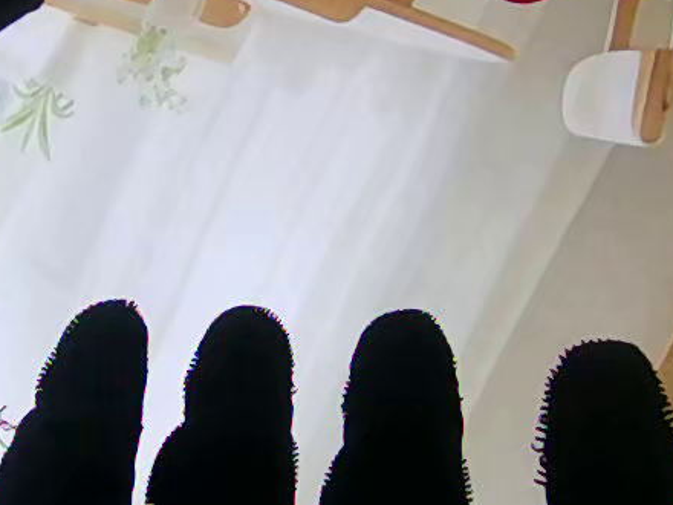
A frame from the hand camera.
Q: Compute the depth of the surface at <624, 248> in camera coordinates.
A: About 17.0 in.
Q: Compute the depth of the surface at <311, 57> in camera coordinates.
A: About 20.0 in.
Q: Compute the depth of the surface at <274, 210> in camera coordinates.
A: About 19.7 in.
